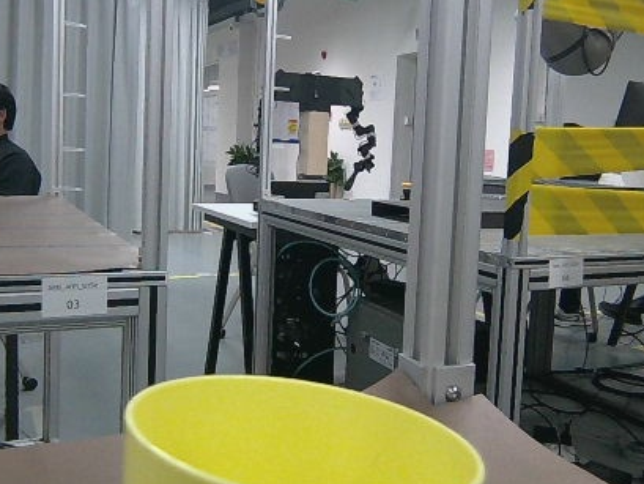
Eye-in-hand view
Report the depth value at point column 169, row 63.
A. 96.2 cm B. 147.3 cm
A
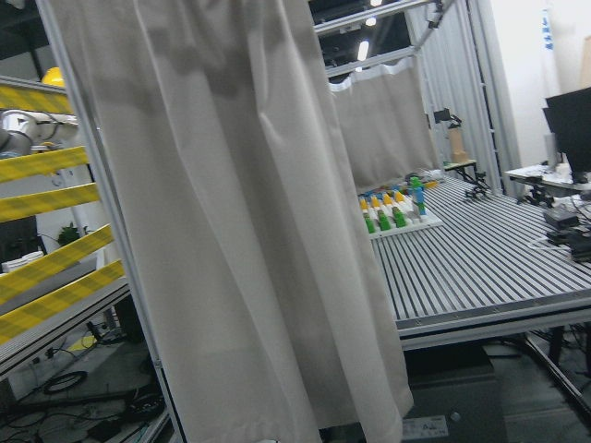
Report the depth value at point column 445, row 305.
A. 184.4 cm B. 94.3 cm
B
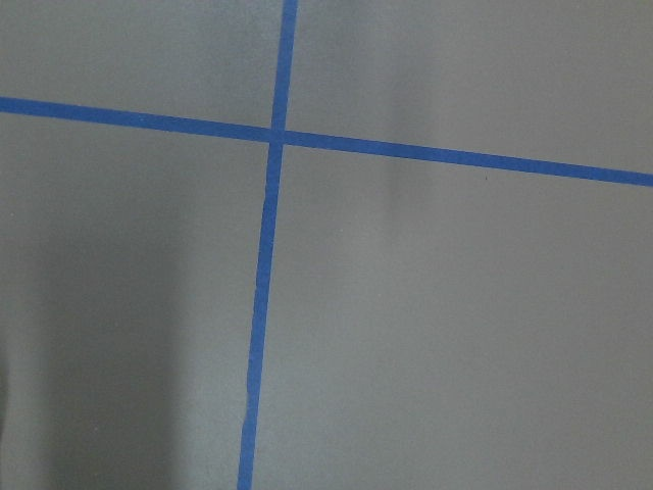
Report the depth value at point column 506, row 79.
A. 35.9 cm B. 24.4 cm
A
